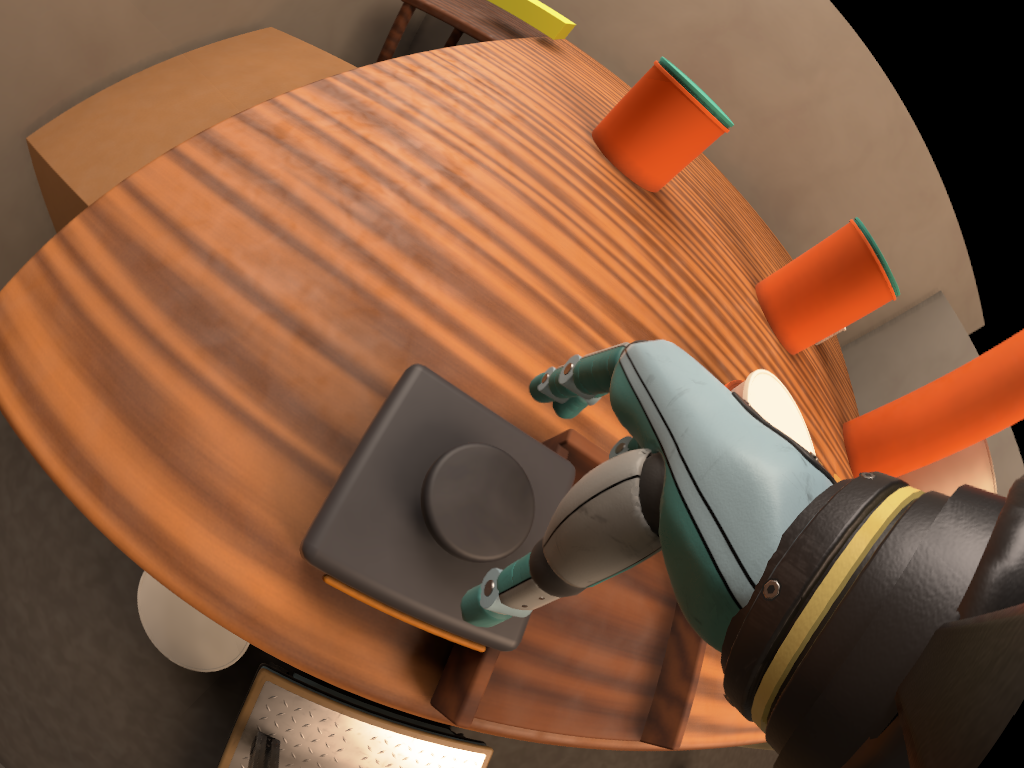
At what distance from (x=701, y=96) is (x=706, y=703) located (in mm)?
988

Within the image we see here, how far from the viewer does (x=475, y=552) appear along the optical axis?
20.2 centimetres

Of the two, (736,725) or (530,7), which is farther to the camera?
(530,7)

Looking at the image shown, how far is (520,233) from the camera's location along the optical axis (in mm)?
486

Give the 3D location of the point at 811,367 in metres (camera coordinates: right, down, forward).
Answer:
(0.974, -0.054, 1.057)

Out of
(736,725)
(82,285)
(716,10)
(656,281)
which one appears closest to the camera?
(82,285)

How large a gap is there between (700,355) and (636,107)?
1.756ft

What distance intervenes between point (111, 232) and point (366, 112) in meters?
0.363

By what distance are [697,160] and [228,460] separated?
1.772m

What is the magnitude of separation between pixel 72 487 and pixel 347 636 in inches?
8.84

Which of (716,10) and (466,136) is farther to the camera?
(716,10)

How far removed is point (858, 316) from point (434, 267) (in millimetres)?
1055

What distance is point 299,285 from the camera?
0.304 m

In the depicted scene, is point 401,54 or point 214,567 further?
point 401,54

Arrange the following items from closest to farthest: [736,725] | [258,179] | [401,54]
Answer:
[258,179], [736,725], [401,54]

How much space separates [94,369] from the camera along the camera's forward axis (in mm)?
182

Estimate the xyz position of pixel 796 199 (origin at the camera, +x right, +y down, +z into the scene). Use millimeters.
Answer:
(1551, -1006, 1649)

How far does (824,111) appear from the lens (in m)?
1.230

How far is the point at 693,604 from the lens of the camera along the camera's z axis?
0.227 feet

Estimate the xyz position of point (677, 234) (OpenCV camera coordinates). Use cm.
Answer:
(36.3, -32.8, 79.0)

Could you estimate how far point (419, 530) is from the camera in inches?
8.60

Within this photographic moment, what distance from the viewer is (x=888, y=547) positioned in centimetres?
3.7

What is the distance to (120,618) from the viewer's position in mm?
484
